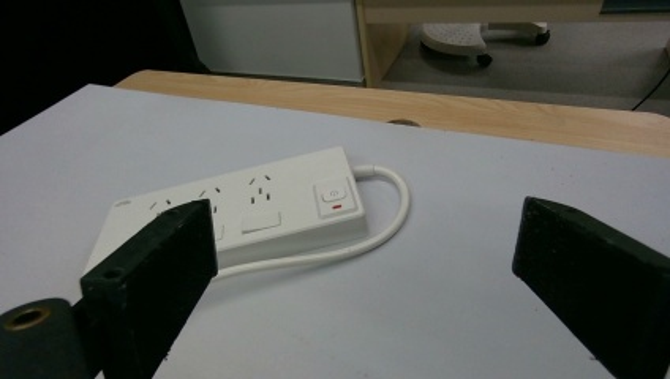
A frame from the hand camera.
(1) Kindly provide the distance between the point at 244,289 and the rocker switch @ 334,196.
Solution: 9 centimetres.
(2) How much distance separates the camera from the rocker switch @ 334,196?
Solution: 26 centimetres.
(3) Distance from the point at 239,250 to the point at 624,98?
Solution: 162 centimetres.
